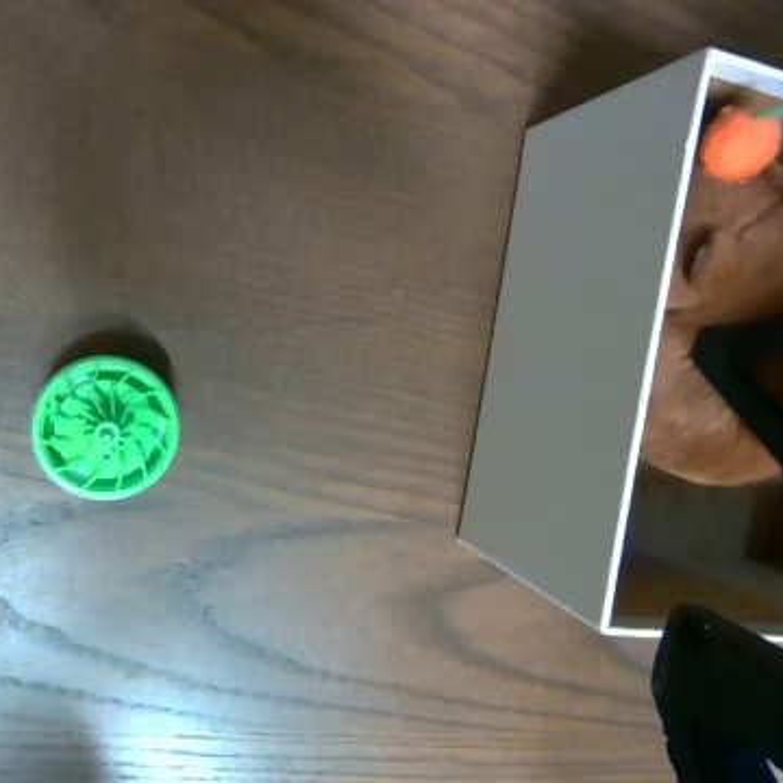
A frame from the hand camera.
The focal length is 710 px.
<question>In this picture, the green disc at <103, 427> is left of the gripper or right?
Options: right | left</question>
<answer>left</answer>
<question>how far is the green disc at <103, 427> in front of gripper along the direction its pointing
Options: 1 inch | 6 inches | 2 inches | 4 inches</question>
<answer>6 inches</answer>
